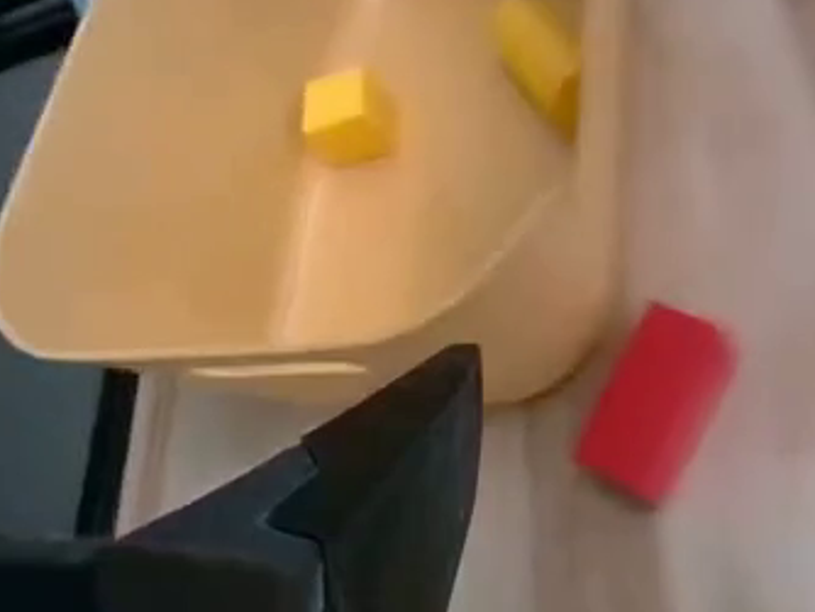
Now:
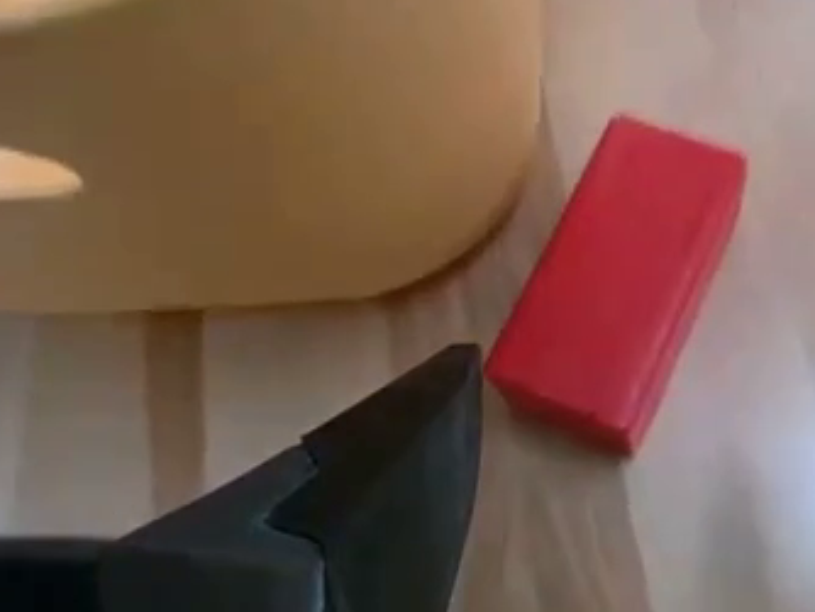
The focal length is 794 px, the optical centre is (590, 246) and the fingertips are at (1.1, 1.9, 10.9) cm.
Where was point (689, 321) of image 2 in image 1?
[700, 427]
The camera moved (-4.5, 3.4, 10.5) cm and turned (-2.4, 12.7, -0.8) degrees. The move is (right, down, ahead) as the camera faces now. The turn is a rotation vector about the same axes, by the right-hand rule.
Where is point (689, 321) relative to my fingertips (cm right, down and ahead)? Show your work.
In image 1: (700, 427)
Lens distortion: small
With the camera's turn undone = (700, 427) rotated by (2.4, -12.7, 0.8) degrees = (521, 392)
Shift in x = 521 - 689 = -168 px
Pixels from centre = 521 - 590 = -69 px
Depth = (focal length · move right - pixels from centre · move ahead) / shift = (794 · (-4.5) - (-69) · 10.5) / (-168) = (-3573 - (-724.5)) / (-168) = -2848.5 / (-168) = 17.0 cm
Right of the camera = (x - centre x) · depth / focal length = (689 - 590) · 17.0 / 794 = 2.1 cm
Down from the camera = (y - centre y) · depth / focal length = (321 - 246) · 17.0 / 794 = 1.6 cm
Offset = (right, down, depth) - fingertips = (2.1, 1.6, 17.0) - (1.1, 1.9, 10.9) = (1.0, -0.3, 6.1) cm
Between the fingers? no
